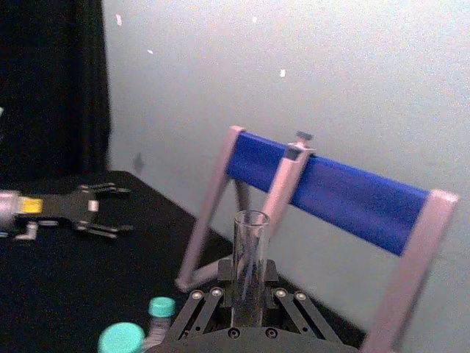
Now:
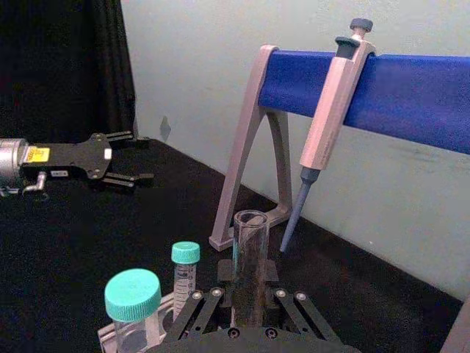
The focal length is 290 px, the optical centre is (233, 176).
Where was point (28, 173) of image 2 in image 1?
[19, 222]
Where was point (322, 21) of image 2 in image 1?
[281, 105]
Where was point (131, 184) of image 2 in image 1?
[114, 236]
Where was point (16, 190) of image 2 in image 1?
[4, 235]
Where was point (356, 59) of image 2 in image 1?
[300, 161]
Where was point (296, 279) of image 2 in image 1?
hidden
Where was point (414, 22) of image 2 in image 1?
[347, 123]
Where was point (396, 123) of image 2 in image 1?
[326, 210]
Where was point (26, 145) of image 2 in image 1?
[20, 196]
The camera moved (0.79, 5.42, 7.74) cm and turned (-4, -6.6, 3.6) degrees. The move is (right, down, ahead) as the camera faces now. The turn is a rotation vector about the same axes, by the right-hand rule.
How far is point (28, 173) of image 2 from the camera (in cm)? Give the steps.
Same point in image 1: (19, 222)
Lens distortion: small
Without the rotation = (19, 222) rotated by (4, 6.6, -3.6) degrees = (71, 210)
Shift in x = 71 − 28 = 43 px
Pixels from centre = 71 − 233 = -162 px
Depth = (focal length × move right − pixels from centre × move ahead) ÷ shift = (290 × 0.79 − (-162) × 7.74) ÷ 43 = (229.1 − (-1253.88)) ÷ 43 = 1482.98 ÷ 43 = 34.5 cm
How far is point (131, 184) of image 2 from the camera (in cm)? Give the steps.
Same point in image 1: (114, 236)
Lens distortion: small
Without the rotation = (114, 236) rotated by (4, 6.6, -3.6) degrees = (156, 219)
Shift in y = 219 − 184 = 35 px
Pixels from centre = 219 − 176 = 43 px
Depth = (focal length × move down − pixels from centre × move ahead) ÷ shift = (290 × 5.42 − 43 × 7.74) ÷ 35 = (1571.8 − 332.82) ÷ 35 = 1238.98 ÷ 35 = 35.4 cm
